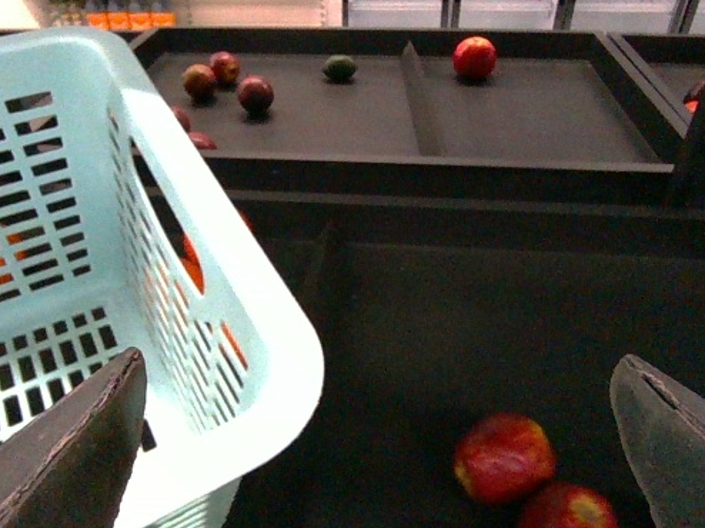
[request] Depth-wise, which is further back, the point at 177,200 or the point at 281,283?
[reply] That's the point at 177,200.
